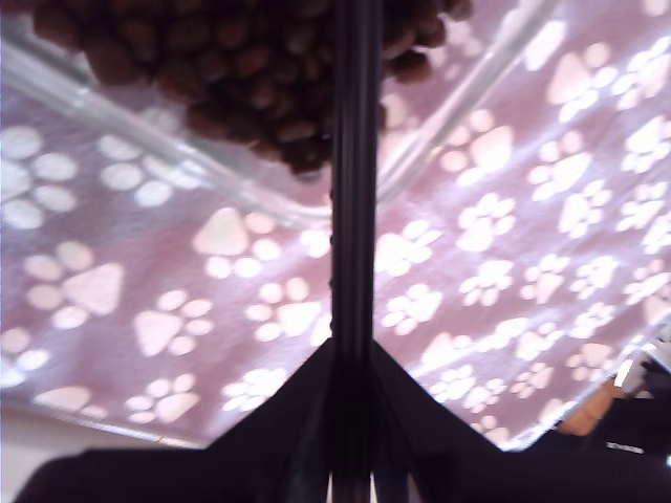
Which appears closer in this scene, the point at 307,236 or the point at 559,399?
the point at 307,236

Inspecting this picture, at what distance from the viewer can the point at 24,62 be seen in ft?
0.26

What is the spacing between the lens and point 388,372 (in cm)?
10.6

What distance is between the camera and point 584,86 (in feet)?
0.67

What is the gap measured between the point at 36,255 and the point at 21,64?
0.315 ft

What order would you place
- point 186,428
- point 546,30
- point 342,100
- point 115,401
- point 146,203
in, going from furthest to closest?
point 186,428
point 115,401
point 546,30
point 146,203
point 342,100

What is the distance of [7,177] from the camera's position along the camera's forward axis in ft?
0.46

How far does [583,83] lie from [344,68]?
0.16 m

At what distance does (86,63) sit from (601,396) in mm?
1391

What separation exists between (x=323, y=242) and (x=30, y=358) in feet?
0.39

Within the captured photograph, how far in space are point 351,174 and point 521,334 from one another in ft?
0.79

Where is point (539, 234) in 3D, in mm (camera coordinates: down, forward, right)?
(-10, 250, 103)

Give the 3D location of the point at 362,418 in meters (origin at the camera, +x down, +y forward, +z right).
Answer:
(0.036, 0.105, 0.004)

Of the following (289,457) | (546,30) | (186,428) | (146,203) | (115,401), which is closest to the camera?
(289,457)

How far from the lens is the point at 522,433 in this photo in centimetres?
36.1

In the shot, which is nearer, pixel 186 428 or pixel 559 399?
pixel 186 428

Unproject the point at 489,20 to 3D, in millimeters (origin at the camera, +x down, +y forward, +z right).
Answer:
(-84, 172, 53)

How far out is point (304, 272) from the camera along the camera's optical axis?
0.671 ft

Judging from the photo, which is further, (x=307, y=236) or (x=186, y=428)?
(x=186, y=428)

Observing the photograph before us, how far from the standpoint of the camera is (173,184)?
16.2cm

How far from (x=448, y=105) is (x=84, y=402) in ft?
0.63

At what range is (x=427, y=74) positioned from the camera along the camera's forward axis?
0.12 metres

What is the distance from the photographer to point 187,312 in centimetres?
19.3
